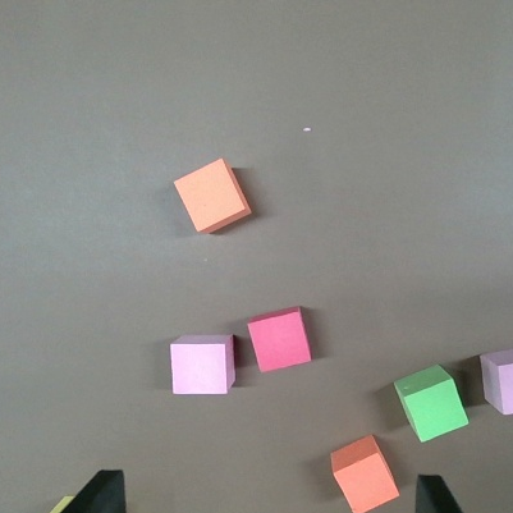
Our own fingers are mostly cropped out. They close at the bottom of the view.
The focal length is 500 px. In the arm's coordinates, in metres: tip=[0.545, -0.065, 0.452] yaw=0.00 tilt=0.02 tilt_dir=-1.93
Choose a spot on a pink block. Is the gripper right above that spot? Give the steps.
Pink block: pixel (279, 335)
Going straight down, the gripper lands at: (295, 331)
Gap right in the image ~ -0.018 m
Gap up in the image ~ -0.005 m
Image right, in the arm's axes = (cos(yaw), sin(yaw)) = (cos(0.00), sin(0.00)) = (1.000, 0.000)
Image up, in the arm's axes = (-sin(yaw), cos(yaw)) = (0.000, 1.000)
Move = gap right * image right + gap up * image up = -0.018 * (1.000, 0.000) + (-0.005) * (0.000, 1.000) = (-0.018, -0.005) m
Target = tip + move = (0.545, -0.065) + (-0.018, -0.005) = (0.527, -0.070) m
Length of the move = sqrt((-0.018)**2 + (-0.005)**2) = 0.019 m
Lined up (within 0.02 m)? 0.019 < 0.02, so yes
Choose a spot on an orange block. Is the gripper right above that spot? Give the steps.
Orange block: pixel (214, 198)
Going straight down, the gripper lands at: (295, 331)
Gap right in the image ~ -0.085 m
Gap up in the image ~ 0.148 m
Image right, in the arm's axes = (cos(yaw), sin(yaw)) = (cos(0.00), sin(0.00)) = (1.000, 0.000)
Image up, in the arm's axes = (-sin(yaw), cos(yaw)) = (0.000, 1.000)
Move = gap right * image right + gap up * image up = -0.085 * (1.000, 0.000) + 0.148 * (0.000, 1.000) = (-0.085, 0.148) m
Target = tip + move = (0.545, -0.065) + (-0.085, 0.148) = (0.460, 0.083) m
Length of the move = sqrt((-0.085)**2 + 0.148**2) = 0.171 m
Lined up (within 0.02 m)? 0.171 >= 0.02, so no
